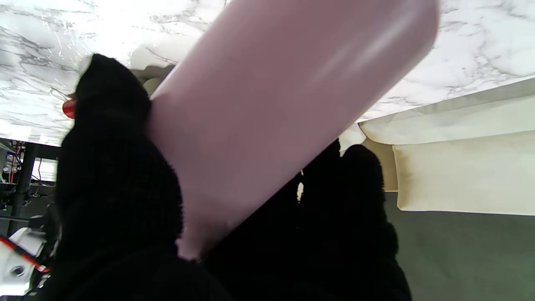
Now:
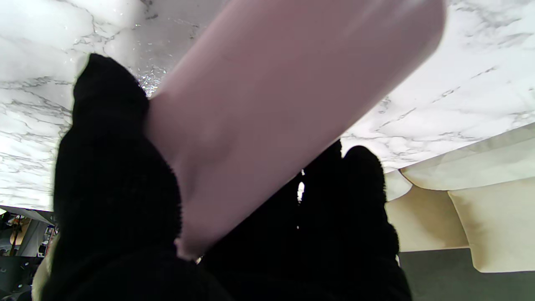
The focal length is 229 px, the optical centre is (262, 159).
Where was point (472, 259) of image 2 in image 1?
[397, 200]
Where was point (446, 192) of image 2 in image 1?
[391, 146]
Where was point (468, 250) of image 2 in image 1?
[396, 193]
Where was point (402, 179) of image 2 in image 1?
[359, 132]
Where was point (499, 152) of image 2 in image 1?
[439, 116]
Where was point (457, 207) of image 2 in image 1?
[396, 159]
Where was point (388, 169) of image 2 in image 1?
hidden
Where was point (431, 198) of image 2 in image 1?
[378, 150]
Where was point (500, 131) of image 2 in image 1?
[437, 99]
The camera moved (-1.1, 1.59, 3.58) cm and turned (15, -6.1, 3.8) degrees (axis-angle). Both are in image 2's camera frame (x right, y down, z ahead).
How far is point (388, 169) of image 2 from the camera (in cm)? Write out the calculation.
In image 1: hidden, so can't triangulate
Estimated depth ≈ 39.5 cm
